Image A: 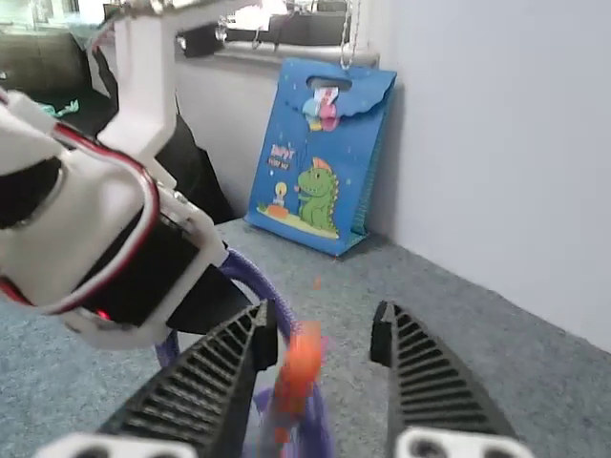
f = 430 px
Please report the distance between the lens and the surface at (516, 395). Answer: 37.7 centimeters
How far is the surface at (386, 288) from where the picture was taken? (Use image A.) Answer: 51.6 centimeters
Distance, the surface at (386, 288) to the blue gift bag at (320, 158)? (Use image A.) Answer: 20.0 centimeters
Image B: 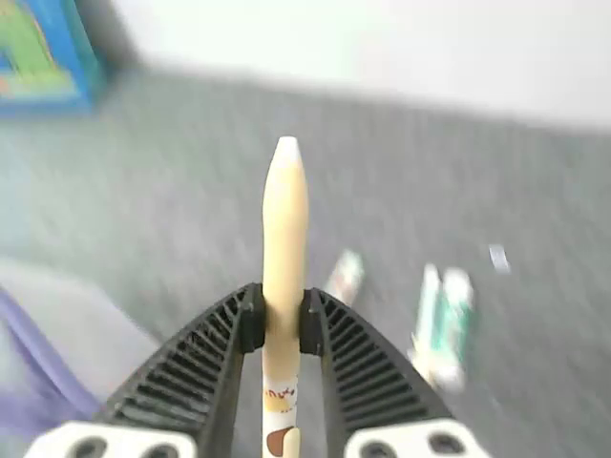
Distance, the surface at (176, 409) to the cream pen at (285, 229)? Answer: 5.0 centimeters
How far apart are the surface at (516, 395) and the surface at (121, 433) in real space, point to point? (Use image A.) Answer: 38.4 centimeters
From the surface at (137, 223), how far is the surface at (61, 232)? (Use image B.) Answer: 9.4 centimeters
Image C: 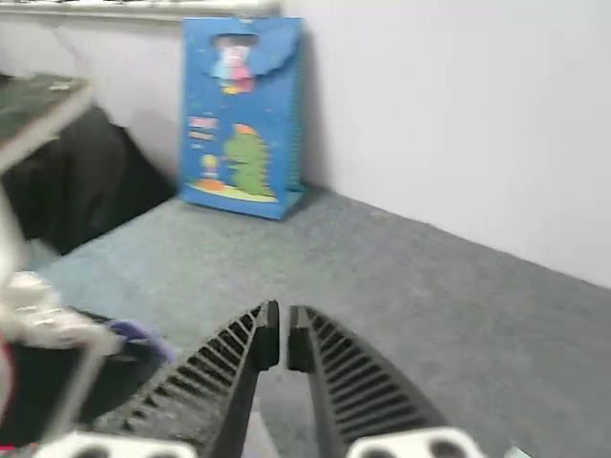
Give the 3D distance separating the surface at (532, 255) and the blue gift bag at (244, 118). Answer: 39.8 centimeters
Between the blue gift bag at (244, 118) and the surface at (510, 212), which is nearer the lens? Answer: the surface at (510, 212)
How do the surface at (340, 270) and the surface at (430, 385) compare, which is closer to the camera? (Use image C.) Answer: the surface at (430, 385)
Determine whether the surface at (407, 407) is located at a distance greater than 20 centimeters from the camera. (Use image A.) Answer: nope
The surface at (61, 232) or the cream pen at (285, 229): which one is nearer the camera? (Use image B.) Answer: the cream pen at (285, 229)
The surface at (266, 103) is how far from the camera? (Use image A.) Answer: 73.9 centimeters
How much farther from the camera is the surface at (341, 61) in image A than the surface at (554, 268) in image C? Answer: 9.9 centimeters
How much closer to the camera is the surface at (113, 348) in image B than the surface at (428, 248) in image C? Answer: 11.8 centimeters
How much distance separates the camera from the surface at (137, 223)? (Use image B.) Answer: 48.3 centimeters
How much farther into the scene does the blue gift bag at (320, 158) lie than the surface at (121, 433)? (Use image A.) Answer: 51.3 centimeters
